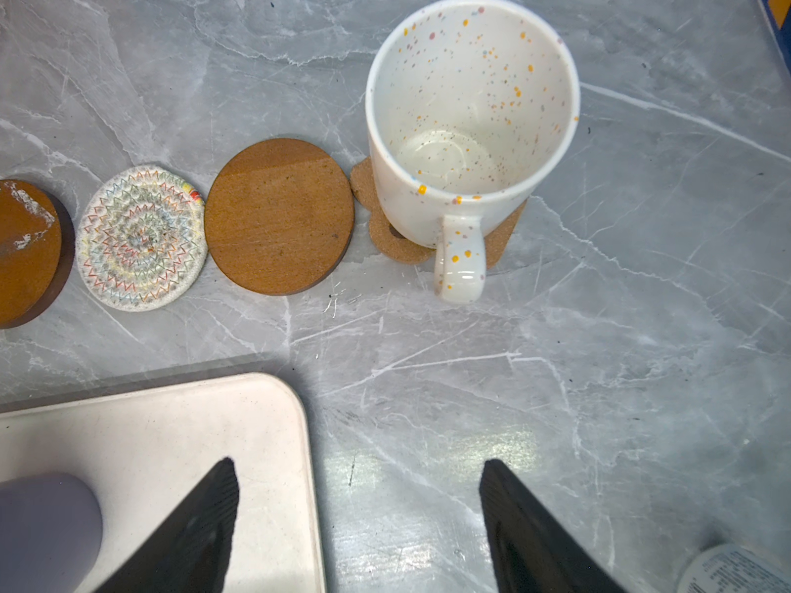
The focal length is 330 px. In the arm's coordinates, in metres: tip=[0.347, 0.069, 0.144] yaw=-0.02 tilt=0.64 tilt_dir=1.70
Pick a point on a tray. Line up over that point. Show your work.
Tray: pixel (158, 421)
Where the gripper would land: (383, 400)
Gap right in the picture ≈ -0.157 m
Gap up in the picture ≈ -0.014 m
Picture right, in the arm's axes = (cos(yaw), sin(yaw)) = (cos(-0.02), sin(-0.02)) = (1.000, -0.020)
Picture up, in the arm's axes = (-sin(yaw), cos(yaw)) = (0.020, 1.000)
Move = gap right · picture right + gap up · picture up = -0.157 · (1.000, -0.020) + (-0.014) · (0.020, 1.000) = (-0.157, -0.011) m
Goal = tip + move = (0.347, 0.069) + (-0.157, -0.011) = (0.190, 0.058) m
Length of the move = √((-0.157)² + (-0.011)²) = 0.157 m
Already lined up (within 0.02 m)? 0.157 ≥ 0.02, so no
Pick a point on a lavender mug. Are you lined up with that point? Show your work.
Lavender mug: pixel (4, 518)
Where the gripper would land: (383, 400)
Gap right in the picture ≈ -0.198 m
Gap up in the picture ≈ -0.050 m
Picture right, in the arm's axes = (cos(yaw), sin(yaw)) = (cos(-0.02), sin(-0.02)) = (1.000, -0.020)
Picture up, in the arm's axes = (-sin(yaw), cos(yaw)) = (0.020, 1.000)
Move = gap right · picture right + gap up · picture up = -0.198 · (1.000, -0.020) + (-0.050) · (0.020, 1.000) = (-0.199, -0.046) m
Goal = tip + move = (0.347, 0.069) + (-0.199, -0.046) = (0.148, 0.023) m
Length of the move = √((-0.199)² + (-0.046)²) = 0.204 m
Lined up (within 0.02 m)? 0.204 ≥ 0.02, so no
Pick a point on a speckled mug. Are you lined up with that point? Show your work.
Speckled mug: pixel (470, 103)
Where the gripper would land: (383, 400)
Gap right in the picture ≈ 0.058 m
Gap up in the picture ≈ 0.170 m
Picture right, in the arm's axes = (cos(yaw), sin(yaw)) = (cos(-0.02), sin(-0.02)) = (1.000, -0.020)
Picture up, in the arm's axes = (-sin(yaw), cos(yaw)) = (0.020, 1.000)
Move = gap right · picture right + gap up · picture up = 0.058 · (1.000, -0.020) + 0.170 · (0.020, 1.000) = (0.061, 0.169) m
Goal = tip + move = (0.347, 0.069) + (0.061, 0.169) = (0.408, 0.238) m
Length of the move = √(0.061² + 0.169²) = 0.180 m
Lined up (within 0.02 m)? 0.180 ≥ 0.02, so no
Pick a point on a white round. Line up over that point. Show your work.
White round: pixel (141, 238)
Where the gripper would land: (383, 400)
Gap right in the picture ≈ -0.179 m
Gap up in the picture ≈ 0.109 m
Picture right, in the arm's axes = (cos(yaw), sin(yaw)) = (cos(-0.02), sin(-0.02)) = (1.000, -0.020)
Picture up, in the arm's axes = (-sin(yaw), cos(yaw)) = (0.020, 1.000)
Move = gap right · picture right + gap up · picture up = -0.179 · (1.000, -0.020) + 0.109 · (0.020, 1.000) = (-0.177, 0.113) m
Goal = tip + move = (0.347, 0.069) + (-0.177, 0.113) = (0.170, 0.182) m
Length of the move = √((-0.177)² + 0.113²) = 0.210 m
Already lined up (within 0.02 m)? 0.210 ≥ 0.02, so no
